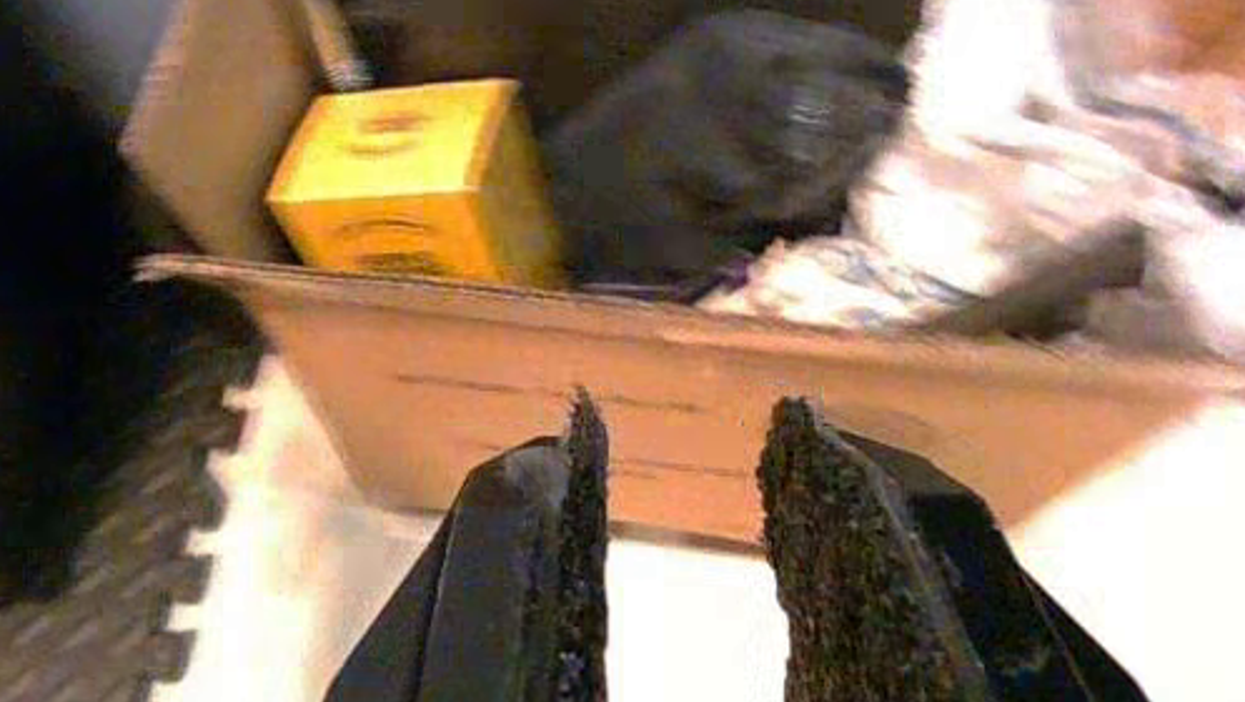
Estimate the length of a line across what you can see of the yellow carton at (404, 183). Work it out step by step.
Physical span ≈ 12.7 cm
Edge pixels: (271, 183), (542, 183)
Apparent span = 542 - 271 = 271 px
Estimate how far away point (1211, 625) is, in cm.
67.7
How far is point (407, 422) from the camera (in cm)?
54.6
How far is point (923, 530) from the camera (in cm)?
7.4
